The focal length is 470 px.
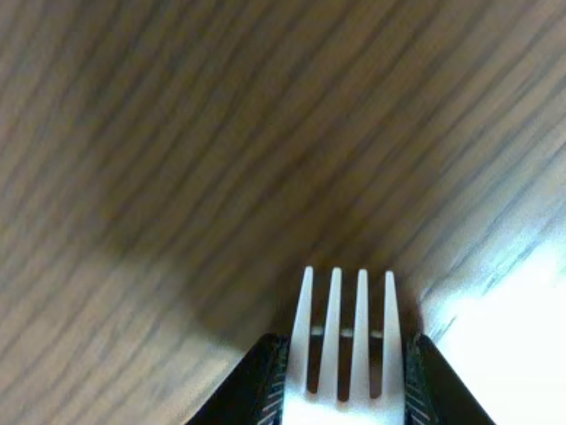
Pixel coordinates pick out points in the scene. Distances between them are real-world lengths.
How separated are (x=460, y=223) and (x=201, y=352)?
0.060 meters

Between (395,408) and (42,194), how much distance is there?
0.267ft

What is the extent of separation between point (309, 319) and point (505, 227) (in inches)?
1.62

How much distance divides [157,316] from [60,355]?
0.086 ft

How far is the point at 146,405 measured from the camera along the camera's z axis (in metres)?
0.112

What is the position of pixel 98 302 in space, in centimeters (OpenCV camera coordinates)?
(-3.8, 1.9, 10.4)

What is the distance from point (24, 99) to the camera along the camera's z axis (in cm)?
9.2

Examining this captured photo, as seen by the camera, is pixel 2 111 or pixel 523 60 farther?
pixel 2 111

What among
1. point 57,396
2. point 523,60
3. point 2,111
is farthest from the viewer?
point 57,396

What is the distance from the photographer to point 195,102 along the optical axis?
0.086 m

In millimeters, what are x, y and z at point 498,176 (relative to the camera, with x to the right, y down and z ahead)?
(38, -6, 80)

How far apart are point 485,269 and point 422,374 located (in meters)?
0.024

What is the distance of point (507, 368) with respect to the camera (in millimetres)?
92

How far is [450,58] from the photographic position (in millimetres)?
75

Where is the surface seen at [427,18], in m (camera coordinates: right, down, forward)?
(0.023, -0.032, 0.073)

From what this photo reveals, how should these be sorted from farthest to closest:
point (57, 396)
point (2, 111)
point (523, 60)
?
point (57, 396), point (2, 111), point (523, 60)

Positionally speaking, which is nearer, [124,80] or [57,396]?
[124,80]

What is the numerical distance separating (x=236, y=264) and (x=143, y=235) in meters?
0.019

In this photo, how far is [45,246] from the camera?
4.01 inches

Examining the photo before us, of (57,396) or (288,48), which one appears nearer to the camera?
(288,48)

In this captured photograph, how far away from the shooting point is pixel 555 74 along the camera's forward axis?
0.072 metres

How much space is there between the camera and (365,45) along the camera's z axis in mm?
77

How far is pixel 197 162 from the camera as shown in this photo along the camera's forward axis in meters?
0.089
